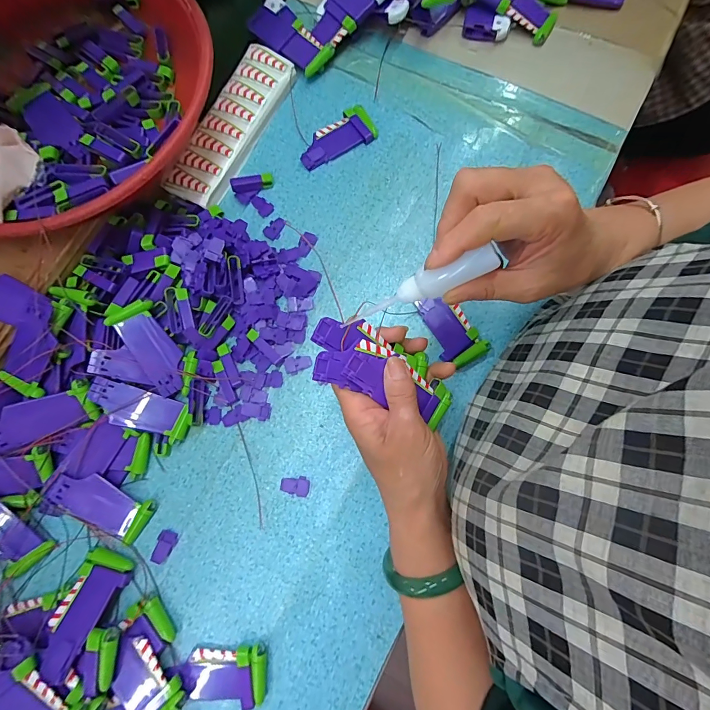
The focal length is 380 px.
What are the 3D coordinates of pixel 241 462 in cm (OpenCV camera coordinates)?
(-10.8, 10.3, 35.9)

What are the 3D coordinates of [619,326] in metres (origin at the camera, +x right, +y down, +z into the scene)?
(0.149, -0.016, 0.213)

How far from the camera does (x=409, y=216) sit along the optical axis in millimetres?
406

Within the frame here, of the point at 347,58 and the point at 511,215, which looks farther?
the point at 347,58

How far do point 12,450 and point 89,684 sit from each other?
202 mm

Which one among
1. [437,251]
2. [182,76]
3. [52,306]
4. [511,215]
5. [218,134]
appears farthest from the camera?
[218,134]

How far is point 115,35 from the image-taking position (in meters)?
0.375

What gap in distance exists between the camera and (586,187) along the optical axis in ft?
1.344

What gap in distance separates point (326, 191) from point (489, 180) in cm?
24.6

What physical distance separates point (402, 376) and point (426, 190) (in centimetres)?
24.4

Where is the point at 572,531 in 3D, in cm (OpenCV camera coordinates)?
(9.5, 7.7, 16.5)

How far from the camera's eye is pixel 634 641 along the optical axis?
0.144 meters

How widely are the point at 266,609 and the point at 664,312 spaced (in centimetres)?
37.0

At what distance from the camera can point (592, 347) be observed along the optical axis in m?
0.219

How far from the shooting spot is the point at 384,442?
0.848 feet

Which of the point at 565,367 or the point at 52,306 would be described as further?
the point at 52,306

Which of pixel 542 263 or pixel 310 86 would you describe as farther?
pixel 310 86

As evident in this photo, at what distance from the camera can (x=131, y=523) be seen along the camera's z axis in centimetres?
33.6

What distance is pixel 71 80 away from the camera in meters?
0.365

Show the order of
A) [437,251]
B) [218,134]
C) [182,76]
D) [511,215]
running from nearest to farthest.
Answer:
[511,215] < [437,251] < [182,76] < [218,134]

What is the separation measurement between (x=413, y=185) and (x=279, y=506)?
35.7 centimetres

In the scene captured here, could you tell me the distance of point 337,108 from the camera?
433 mm

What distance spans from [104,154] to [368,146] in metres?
0.260
